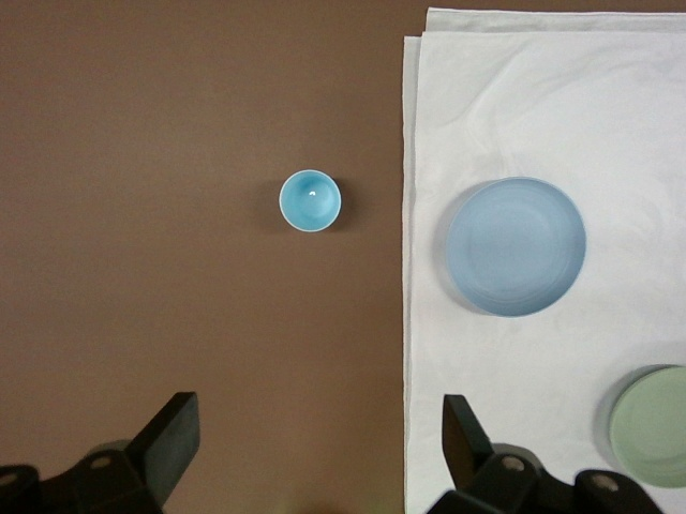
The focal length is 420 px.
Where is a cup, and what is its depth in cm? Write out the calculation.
Pixel: (310, 200)
Endpoints: (279, 200), (341, 200)
Apparent size = 341 − 279 = 62 px
Real size ≈ 8.2 cm
Depth = focal length × real size ÷ apparent size = 420 × 8.2 ÷ 62 = 55.5 cm
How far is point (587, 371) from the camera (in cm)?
62.5
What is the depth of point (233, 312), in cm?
62.0
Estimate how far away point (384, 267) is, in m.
0.607
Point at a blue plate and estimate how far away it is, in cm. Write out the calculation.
Pixel: (515, 245)
Endpoints: (444, 247), (585, 247)
Apparent size = 585 − 444 = 141 px
Real size ≈ 19.9 cm
Depth = focal length × real size ÷ apparent size = 420 × 19.9 ÷ 141 = 59.3 cm
